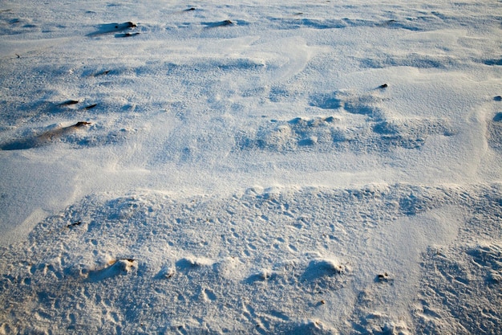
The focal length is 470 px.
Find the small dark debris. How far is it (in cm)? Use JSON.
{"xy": [218, 24], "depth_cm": 395.7}
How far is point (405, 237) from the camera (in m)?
2.39
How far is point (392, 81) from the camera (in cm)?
321.1
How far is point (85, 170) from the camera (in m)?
2.72
